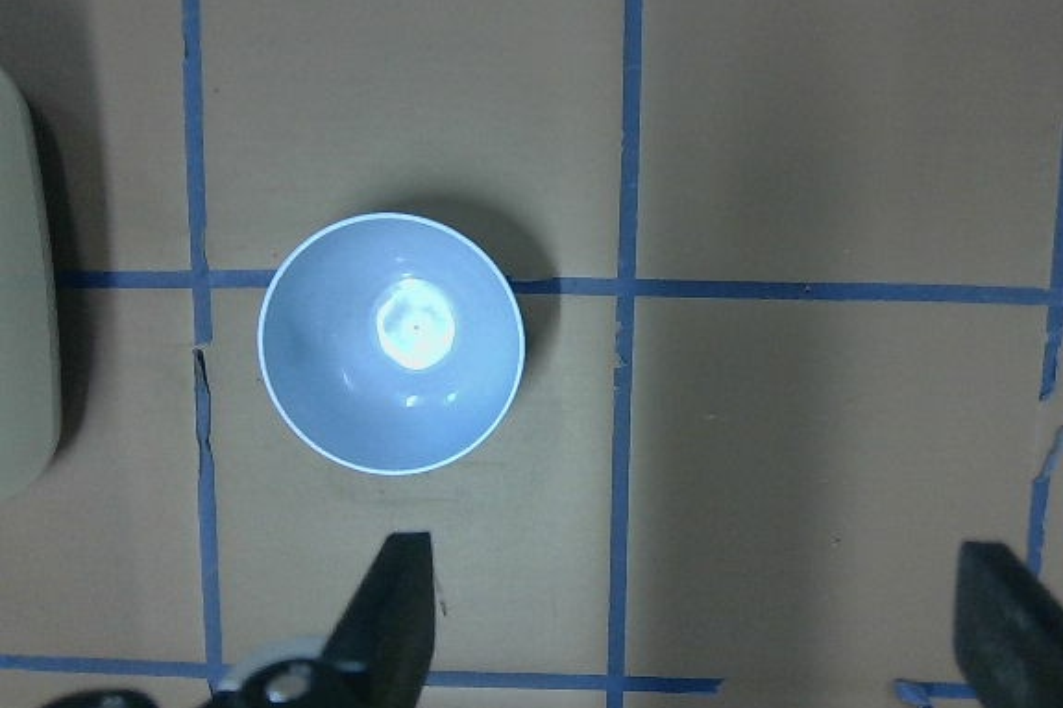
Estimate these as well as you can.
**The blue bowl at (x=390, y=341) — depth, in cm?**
About 48.6 cm

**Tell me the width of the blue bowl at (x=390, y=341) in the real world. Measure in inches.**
About 5.3 in

